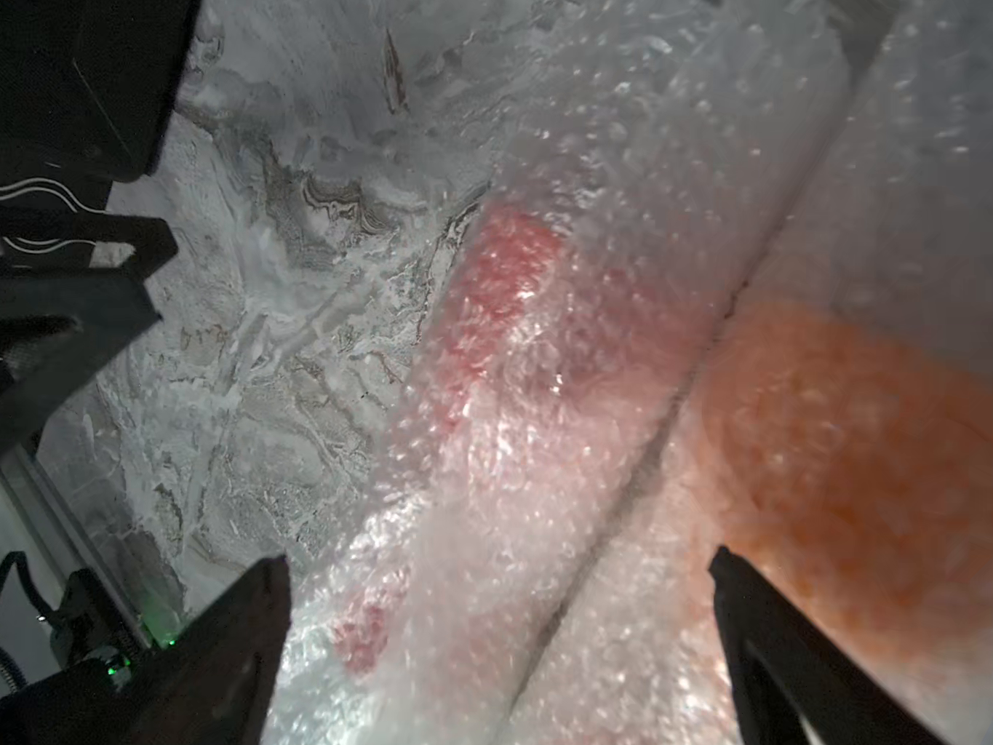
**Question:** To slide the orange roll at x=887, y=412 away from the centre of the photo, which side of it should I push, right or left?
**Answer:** left

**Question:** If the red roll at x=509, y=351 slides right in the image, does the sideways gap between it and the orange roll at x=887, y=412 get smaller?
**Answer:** yes

